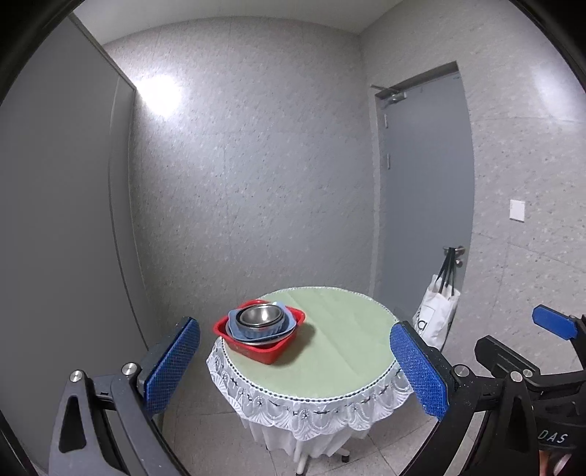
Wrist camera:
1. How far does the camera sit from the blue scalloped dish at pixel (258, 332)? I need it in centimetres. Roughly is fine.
65 centimetres
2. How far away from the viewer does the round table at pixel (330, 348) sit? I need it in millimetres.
700 millimetres
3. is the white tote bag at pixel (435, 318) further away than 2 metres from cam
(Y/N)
N
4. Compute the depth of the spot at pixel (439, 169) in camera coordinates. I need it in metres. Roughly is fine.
1.28 metres
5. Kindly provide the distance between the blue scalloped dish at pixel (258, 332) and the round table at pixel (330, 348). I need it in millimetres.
247 millimetres
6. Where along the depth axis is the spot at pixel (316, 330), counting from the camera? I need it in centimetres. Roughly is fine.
80 centimetres
